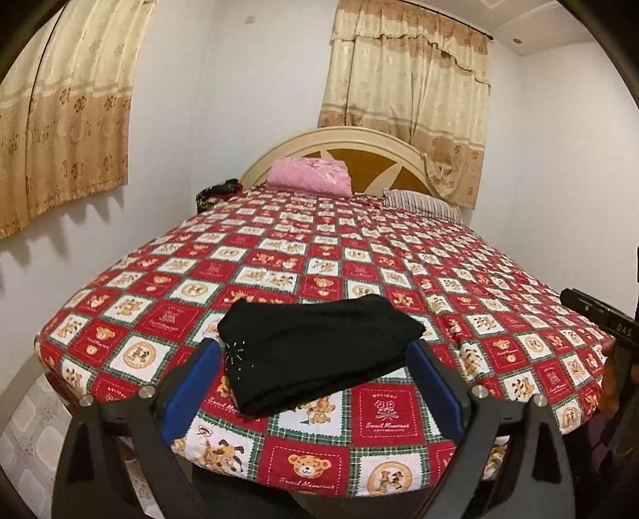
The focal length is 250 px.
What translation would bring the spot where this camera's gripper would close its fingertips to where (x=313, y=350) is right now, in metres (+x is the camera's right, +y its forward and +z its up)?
(0.002, 0.165, -0.063)

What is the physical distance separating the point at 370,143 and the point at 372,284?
1.575 m

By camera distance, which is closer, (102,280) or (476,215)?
(102,280)

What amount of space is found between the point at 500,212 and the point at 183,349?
101.13 inches

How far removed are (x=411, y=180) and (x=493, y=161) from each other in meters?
0.906

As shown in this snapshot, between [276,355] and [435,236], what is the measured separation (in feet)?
3.443

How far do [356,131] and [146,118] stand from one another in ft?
5.058

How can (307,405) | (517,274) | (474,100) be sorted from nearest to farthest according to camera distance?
1. (307,405)
2. (517,274)
3. (474,100)

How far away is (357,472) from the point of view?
0.189 meters

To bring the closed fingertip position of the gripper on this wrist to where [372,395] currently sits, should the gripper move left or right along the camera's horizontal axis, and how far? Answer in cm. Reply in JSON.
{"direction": "right", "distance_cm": 7.8}

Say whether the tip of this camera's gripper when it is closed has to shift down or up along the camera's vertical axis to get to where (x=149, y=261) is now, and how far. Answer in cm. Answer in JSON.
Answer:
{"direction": "up", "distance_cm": 6.3}

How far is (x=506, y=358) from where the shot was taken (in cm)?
31.5

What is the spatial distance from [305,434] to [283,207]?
102.1 centimetres

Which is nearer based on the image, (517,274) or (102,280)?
(102,280)

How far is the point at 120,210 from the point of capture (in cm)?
112.0

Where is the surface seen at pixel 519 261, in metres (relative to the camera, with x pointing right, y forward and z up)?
(1.923, 1.656, 0.100)

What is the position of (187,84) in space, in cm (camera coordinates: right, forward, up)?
(-100.2, 132.9, 151.0)

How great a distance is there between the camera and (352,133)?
1672 mm

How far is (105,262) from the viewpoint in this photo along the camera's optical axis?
3.456 ft

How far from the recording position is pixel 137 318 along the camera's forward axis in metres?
0.330

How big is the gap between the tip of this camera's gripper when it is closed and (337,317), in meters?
0.236

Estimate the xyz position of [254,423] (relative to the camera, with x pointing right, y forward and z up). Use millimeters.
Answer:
(-64, 230, -169)

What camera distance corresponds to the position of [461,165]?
164.2cm

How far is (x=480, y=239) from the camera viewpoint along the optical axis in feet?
4.053

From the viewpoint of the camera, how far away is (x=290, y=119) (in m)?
1.693

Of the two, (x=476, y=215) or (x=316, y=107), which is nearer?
(x=316, y=107)

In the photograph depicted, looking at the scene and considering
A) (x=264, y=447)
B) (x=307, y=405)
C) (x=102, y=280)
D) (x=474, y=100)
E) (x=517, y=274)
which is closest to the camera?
(x=264, y=447)
